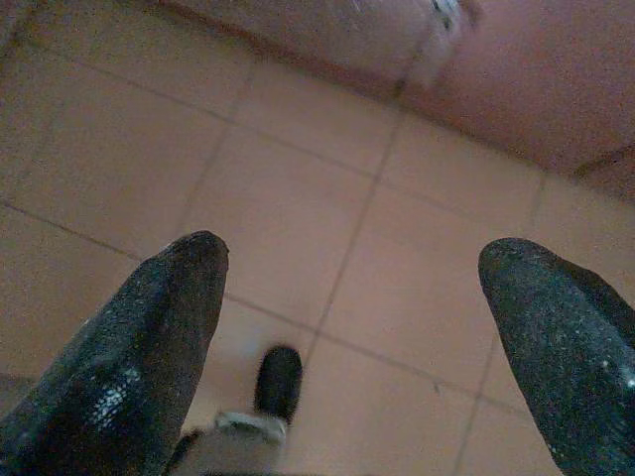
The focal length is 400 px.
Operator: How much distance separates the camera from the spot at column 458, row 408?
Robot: The distance between the lens and the spot at column 458, row 408 is 26.8 in.
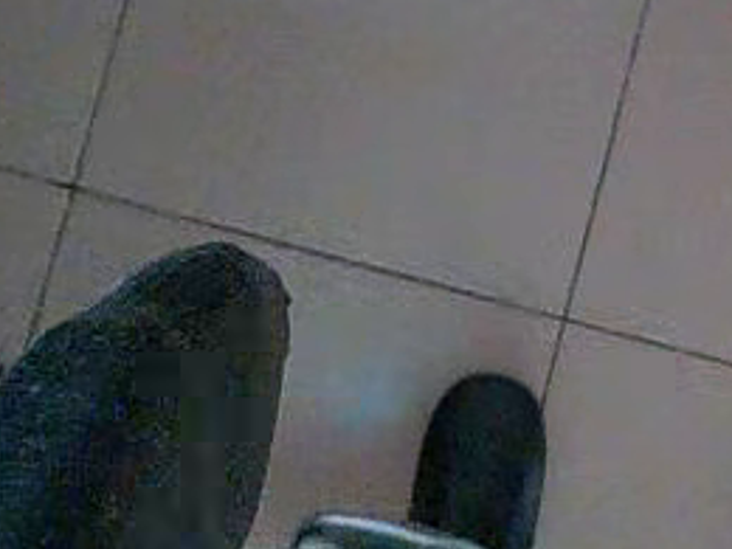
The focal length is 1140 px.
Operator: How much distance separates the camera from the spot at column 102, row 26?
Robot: The distance between the lens and the spot at column 102, row 26 is 27.4 in.
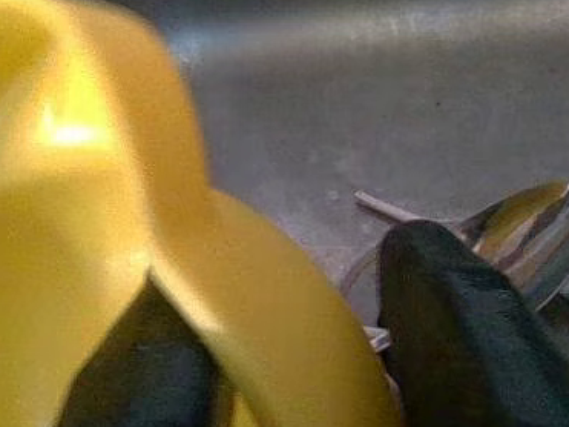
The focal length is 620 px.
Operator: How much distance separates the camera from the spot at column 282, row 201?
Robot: The distance between the lens and the spot at column 282, row 201 is 10.3 in.
